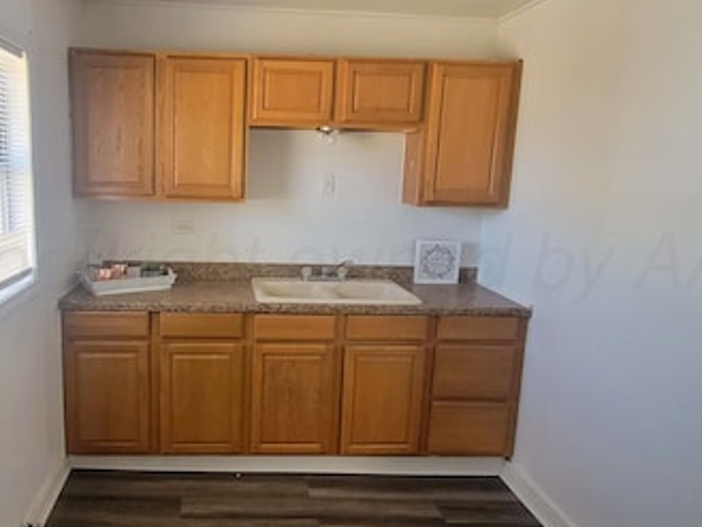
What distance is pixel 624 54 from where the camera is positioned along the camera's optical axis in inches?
93.4

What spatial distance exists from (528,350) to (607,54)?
4.60 feet

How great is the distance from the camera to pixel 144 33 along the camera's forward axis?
292cm

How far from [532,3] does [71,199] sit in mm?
2515

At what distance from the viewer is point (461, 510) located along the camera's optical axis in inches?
112

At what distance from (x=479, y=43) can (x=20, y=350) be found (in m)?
2.88

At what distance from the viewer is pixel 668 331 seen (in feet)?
7.04

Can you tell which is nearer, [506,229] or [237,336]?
[237,336]

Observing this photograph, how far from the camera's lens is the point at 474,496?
300 centimetres

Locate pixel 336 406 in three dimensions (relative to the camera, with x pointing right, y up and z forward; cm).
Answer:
(-10, -74, 293)

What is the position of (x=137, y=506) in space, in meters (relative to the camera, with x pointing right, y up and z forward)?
(-1.01, -1.15, 2.51)

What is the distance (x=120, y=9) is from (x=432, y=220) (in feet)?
7.01

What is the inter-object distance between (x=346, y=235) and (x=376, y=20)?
1220 mm

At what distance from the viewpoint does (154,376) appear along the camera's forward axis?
270 centimetres

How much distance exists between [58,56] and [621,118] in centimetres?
241

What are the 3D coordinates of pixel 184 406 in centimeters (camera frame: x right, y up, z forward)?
(-86, -73, 276)

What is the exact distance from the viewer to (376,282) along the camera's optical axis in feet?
11.3

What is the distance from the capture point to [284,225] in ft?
11.0

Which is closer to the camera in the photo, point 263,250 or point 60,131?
point 60,131

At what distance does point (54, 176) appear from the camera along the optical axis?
95.5 inches

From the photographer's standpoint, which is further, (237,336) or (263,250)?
(263,250)
